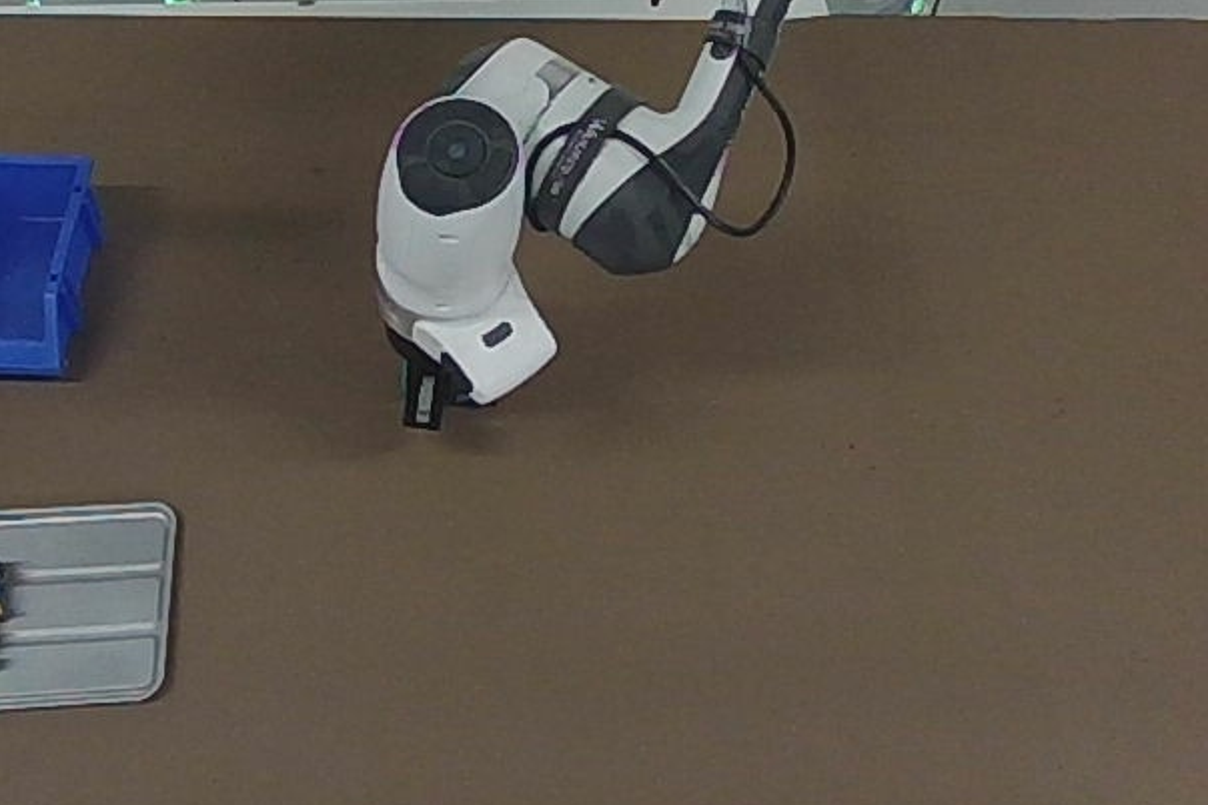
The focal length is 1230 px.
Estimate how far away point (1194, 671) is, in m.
0.87
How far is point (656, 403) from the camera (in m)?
0.99
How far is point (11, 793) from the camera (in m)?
0.81
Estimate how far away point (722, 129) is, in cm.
73.8
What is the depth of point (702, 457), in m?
0.96
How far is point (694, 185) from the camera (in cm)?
72.6
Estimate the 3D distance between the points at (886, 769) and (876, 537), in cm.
16.8
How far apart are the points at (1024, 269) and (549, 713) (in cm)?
56.8
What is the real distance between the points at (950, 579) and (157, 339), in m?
0.64
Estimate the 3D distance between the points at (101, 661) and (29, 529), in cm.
11.9
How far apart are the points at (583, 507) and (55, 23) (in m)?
0.72
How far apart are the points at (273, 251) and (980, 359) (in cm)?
60.1
